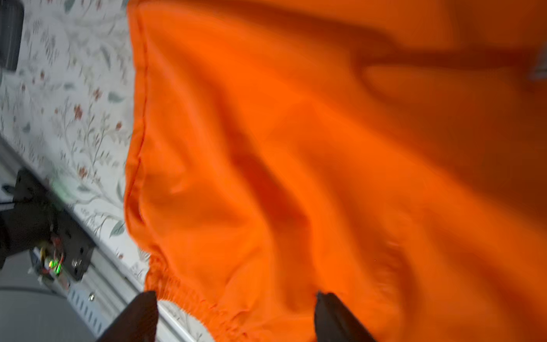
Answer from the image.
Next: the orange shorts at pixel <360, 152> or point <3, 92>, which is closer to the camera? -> The orange shorts at pixel <360, 152> is closer to the camera.
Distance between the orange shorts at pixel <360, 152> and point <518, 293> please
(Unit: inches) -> Somewhere around 4.4 inches.
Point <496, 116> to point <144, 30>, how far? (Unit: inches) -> Just about 11.5 inches.
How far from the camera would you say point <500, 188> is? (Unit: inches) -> Close to 6.7 inches.
